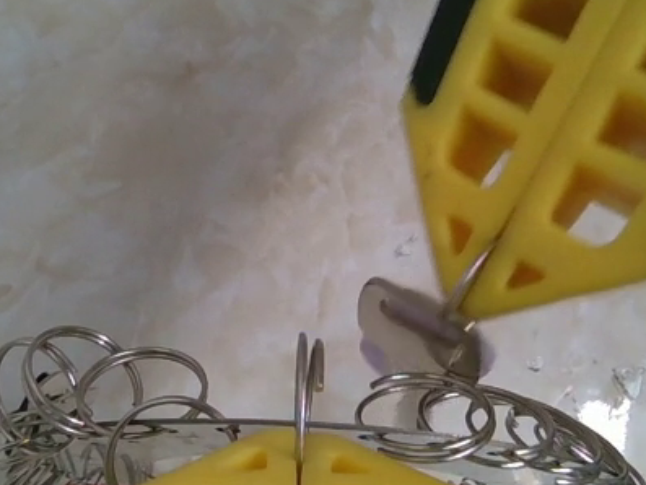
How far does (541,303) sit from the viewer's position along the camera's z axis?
0.099 meters

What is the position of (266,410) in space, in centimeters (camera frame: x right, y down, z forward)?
(-2.4, 7.0, 26.5)

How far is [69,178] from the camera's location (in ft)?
1.005

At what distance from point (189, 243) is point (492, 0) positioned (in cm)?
22.4

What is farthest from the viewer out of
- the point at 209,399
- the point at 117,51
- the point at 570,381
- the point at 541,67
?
the point at 117,51

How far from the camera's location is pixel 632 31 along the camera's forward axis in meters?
0.084

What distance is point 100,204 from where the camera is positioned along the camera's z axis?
302 mm

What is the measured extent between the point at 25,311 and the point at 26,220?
0.151 ft

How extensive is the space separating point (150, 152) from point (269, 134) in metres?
0.061

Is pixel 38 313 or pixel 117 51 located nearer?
pixel 38 313

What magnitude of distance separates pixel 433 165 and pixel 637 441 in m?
0.230

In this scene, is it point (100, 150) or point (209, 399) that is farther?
point (100, 150)

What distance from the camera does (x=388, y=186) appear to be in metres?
0.325

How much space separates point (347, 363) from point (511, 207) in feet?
0.626

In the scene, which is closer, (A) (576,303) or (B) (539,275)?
(B) (539,275)

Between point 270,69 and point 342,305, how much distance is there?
14.4cm

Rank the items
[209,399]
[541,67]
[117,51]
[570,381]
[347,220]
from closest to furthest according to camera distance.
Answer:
1. [541,67]
2. [209,399]
3. [570,381]
4. [347,220]
5. [117,51]

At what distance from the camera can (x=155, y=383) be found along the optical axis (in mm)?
265

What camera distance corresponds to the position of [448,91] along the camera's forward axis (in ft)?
0.330

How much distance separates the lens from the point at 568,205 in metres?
0.101

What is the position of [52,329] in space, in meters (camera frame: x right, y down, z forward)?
(-0.111, 0.036, 0.258)

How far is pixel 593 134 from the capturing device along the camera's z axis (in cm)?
8.9

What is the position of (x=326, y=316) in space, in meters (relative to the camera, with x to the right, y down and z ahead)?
(0.001, 0.033, 0.288)
